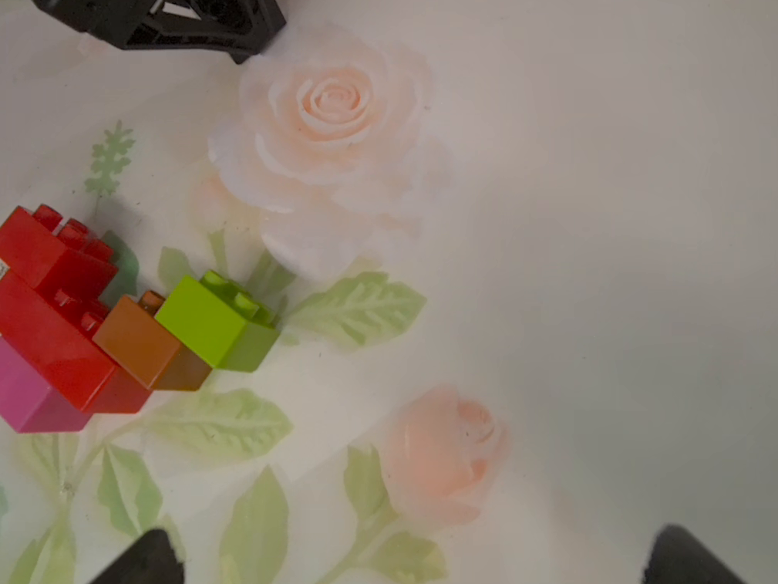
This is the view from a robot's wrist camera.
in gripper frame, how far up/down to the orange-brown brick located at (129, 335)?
In gripper coordinates, the vertical correction needed to align with the orange-brown brick located at (129, 335) is 2.4 cm down.
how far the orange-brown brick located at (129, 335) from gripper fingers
The orange-brown brick located at (129, 335) is 14.5 cm away.
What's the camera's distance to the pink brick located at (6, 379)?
The camera is 19.7 cm from the pink brick located at (6, 379).
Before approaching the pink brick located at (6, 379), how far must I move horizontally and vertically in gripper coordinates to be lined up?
The in-plane displacement from the gripper axis to the pink brick located at (6, 379) amounts to 15.5 cm to the left and 4.1 cm down.
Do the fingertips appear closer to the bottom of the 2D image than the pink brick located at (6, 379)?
Yes.
